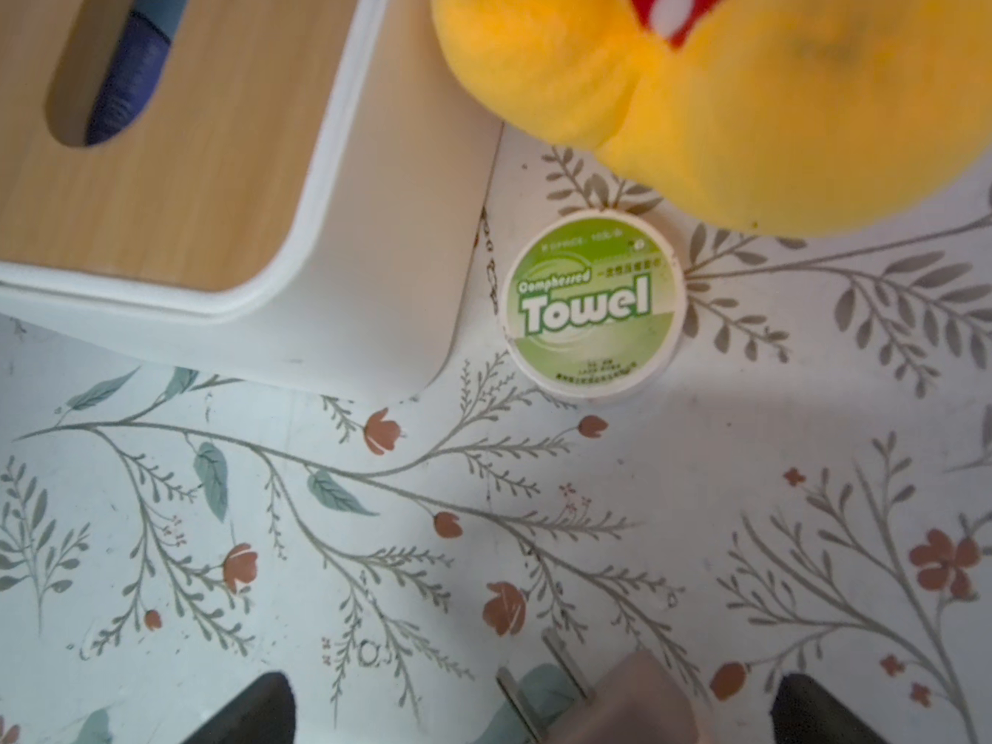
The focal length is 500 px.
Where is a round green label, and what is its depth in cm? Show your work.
Pixel: (589, 313)
Opposite edges: (564, 384), (619, 219)
Span in the image = sqrt((619 - 564)**2 + (384 - 219)**2) = 174 px
True span ~ 4.2 cm
Depth = focal length * true span / span in the image = 500 * 4.2 / 174 = 12.1 cm
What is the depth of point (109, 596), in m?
0.147
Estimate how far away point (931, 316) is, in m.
0.116
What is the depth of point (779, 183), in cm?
6.7
